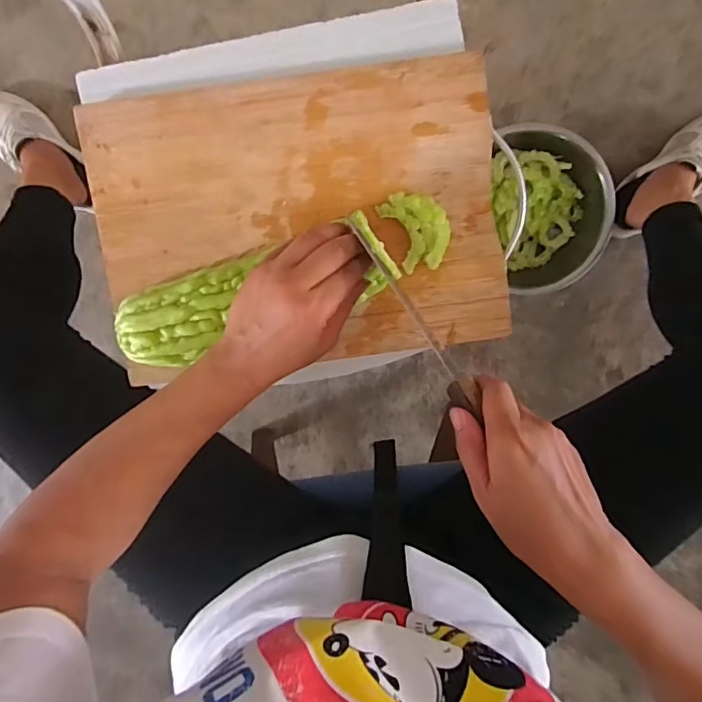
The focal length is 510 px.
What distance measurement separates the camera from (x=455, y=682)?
0.28m

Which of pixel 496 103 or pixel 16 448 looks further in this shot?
pixel 496 103

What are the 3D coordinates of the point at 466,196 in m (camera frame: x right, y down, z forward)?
(0.099, -0.131, 0.416)

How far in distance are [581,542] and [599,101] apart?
2.308 ft

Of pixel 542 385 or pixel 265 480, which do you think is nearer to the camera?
pixel 265 480

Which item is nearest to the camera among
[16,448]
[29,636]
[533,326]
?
[29,636]

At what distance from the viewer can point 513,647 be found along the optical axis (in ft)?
1.38

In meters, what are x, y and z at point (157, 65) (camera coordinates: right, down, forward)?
(-0.167, -0.247, 0.423)

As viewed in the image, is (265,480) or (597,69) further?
(597,69)

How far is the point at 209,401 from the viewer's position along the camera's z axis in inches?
14.76

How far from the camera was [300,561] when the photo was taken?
44.4 cm

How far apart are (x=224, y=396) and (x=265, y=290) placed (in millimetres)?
84

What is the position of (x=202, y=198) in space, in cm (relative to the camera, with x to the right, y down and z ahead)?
(-12.6, -13.1, 42.8)

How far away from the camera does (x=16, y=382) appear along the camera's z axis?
1.631 feet

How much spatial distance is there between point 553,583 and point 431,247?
254mm

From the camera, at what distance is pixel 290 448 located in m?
0.85

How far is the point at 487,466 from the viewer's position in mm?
330

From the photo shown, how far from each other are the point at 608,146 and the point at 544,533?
26.33 inches

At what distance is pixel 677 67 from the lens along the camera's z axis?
717mm

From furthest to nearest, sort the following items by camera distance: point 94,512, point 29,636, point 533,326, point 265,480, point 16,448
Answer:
point 533,326 > point 265,480 > point 16,448 > point 94,512 > point 29,636

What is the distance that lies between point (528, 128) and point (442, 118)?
34.1 centimetres

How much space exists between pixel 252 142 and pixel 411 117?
0.440ft

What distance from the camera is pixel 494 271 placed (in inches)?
16.90
